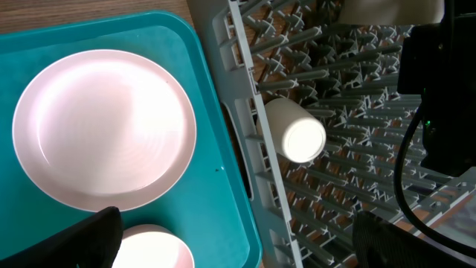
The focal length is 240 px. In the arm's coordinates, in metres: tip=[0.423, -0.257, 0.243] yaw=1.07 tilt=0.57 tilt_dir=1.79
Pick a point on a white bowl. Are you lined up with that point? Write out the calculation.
White bowl: at (105, 126)
Where the gripper would land: (156, 143)
Error right in the image ≈ -0.058 m
Error up in the image ≈ 0.023 m
Image right, in the arm's axes = (cos(yaw), sin(yaw)) = (cos(1.07), sin(1.07)) = (0.480, 0.877)
Image up, in the arm's axes = (-sin(yaw), cos(yaw)) = (-0.877, 0.480)
Move = error right · image right + error up · image up = -0.058 · (0.480, 0.877) + 0.023 · (-0.877, 0.480) = (-0.048, -0.040) m
Goal = tip + move = (0.423, -0.257) + (-0.048, -0.040) = (0.375, -0.297) m
Length of the move = √((-0.048)² + (-0.040)²) = 0.062 m
Lined up (within 0.02 m)? 0.062 ≥ 0.02, so no
